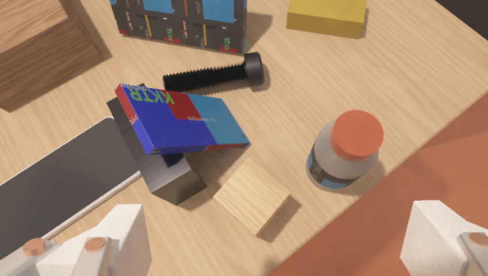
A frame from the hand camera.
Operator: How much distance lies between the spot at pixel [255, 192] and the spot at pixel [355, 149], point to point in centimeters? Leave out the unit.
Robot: 7.7
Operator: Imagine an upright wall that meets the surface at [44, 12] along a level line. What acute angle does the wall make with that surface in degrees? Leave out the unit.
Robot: 90
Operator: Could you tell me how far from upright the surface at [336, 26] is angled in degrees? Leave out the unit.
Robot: 0
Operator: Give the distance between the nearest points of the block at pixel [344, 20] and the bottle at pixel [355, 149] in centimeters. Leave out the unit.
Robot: 11.6
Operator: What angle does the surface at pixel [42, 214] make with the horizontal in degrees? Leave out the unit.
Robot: 0
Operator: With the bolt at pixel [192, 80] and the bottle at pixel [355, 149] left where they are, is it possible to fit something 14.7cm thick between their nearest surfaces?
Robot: No.
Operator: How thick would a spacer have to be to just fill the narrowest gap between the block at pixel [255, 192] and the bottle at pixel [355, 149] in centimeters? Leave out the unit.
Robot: 2.7
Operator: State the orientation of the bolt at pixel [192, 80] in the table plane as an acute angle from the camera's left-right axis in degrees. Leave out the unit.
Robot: 10
